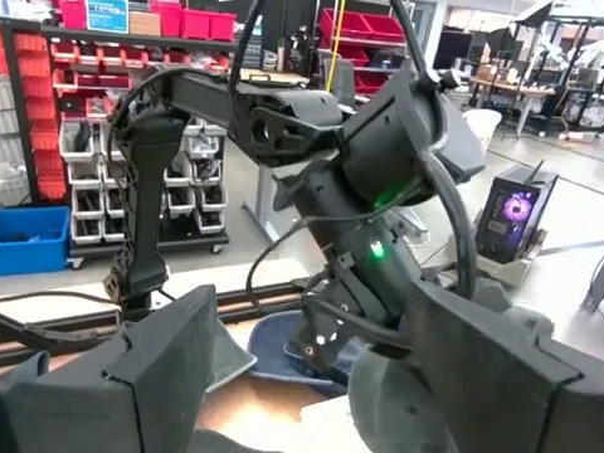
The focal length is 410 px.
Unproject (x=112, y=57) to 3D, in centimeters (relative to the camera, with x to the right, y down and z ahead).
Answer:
(-93.1, -83.2, 190.3)

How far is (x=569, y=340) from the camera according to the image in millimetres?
2258

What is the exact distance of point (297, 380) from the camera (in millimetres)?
593

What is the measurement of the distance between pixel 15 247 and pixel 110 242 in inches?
18.45

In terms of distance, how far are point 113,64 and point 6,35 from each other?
673 millimetres

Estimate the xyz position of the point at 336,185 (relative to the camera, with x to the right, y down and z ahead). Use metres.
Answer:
(0.024, -0.029, 0.289)

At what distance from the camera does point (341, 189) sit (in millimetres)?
288

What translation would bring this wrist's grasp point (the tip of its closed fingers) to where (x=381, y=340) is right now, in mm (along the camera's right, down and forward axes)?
(51, 57, 164)

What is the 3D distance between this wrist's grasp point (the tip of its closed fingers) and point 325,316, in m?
0.165

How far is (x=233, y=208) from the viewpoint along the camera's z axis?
3.147m

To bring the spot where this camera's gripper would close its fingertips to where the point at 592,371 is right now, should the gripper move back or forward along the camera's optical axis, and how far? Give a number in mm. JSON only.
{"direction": "back", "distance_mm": 47}

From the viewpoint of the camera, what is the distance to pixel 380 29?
5.402 meters

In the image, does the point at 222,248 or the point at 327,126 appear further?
the point at 222,248

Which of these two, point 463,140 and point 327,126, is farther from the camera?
point 327,126

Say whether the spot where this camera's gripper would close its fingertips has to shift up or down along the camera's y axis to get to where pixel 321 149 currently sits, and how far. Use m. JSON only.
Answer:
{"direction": "up", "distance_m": 0.072}

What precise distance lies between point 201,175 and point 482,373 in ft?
7.739

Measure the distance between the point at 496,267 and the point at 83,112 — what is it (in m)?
2.596

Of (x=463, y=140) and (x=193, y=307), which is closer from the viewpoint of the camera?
(x=193, y=307)

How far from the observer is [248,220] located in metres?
2.992

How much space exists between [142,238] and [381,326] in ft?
1.338

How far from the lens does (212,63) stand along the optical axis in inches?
83.18

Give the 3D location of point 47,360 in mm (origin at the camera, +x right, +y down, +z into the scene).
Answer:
(-367, 193, 546)

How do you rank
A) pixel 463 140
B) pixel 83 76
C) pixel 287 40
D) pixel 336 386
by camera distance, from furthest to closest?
pixel 287 40
pixel 83 76
pixel 336 386
pixel 463 140

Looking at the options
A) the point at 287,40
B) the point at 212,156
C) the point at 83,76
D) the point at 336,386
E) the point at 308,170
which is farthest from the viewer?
the point at 287,40

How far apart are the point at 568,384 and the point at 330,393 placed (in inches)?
24.02

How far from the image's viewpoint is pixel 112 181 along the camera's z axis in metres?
2.121

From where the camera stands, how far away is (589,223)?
12.538 feet
